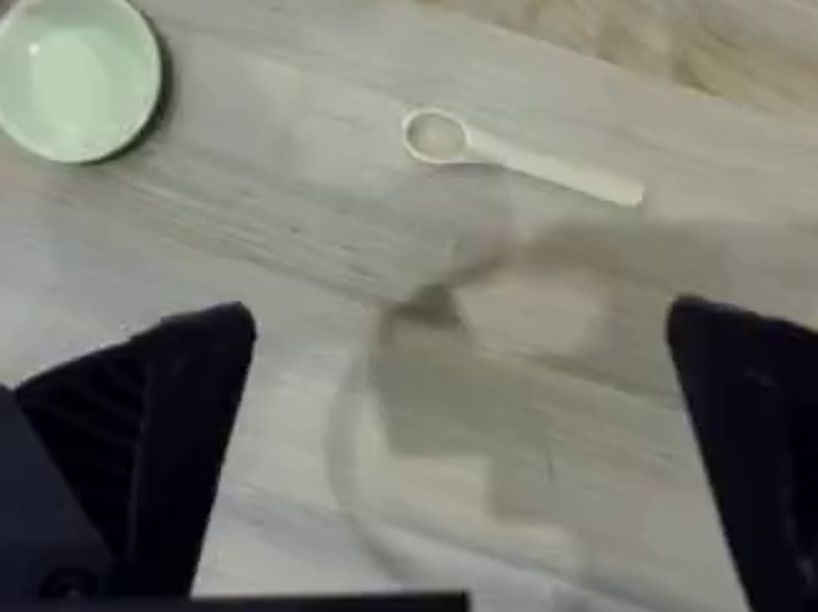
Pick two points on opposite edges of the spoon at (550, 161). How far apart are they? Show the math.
Actual size ≈ 11.0 cm
Edges: (399, 128), (641, 182)
Size in the image = √((641 - 399)² + (182 - 128)²) = 248 px
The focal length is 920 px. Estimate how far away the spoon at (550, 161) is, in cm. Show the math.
Depth = focal length · actual size / size in the image = 920 · 11.0 / 248 = 40.8 cm
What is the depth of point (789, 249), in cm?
40.5
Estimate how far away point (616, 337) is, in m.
0.407
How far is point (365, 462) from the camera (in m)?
0.411
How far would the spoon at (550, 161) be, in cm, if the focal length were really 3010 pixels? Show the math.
Depth = focal length · actual size / size in the image = 3010 · 11.0 / 248 = 133.5 cm
